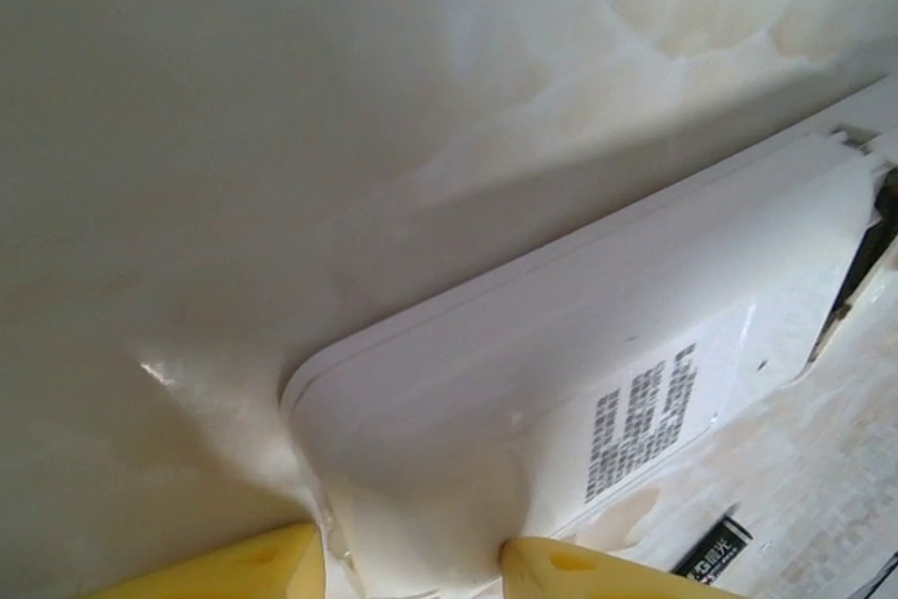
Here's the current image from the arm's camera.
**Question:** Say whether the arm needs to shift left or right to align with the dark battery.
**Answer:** right

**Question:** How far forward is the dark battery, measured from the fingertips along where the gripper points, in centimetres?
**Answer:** 8.4

